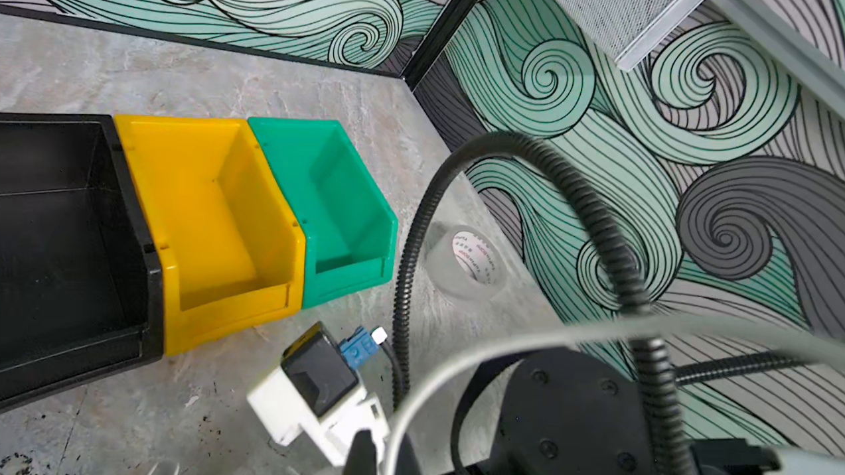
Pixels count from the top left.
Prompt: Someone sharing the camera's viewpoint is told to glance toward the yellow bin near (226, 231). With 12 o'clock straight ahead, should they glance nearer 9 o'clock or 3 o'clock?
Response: 9 o'clock

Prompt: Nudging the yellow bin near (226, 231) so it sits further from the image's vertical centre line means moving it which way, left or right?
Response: left

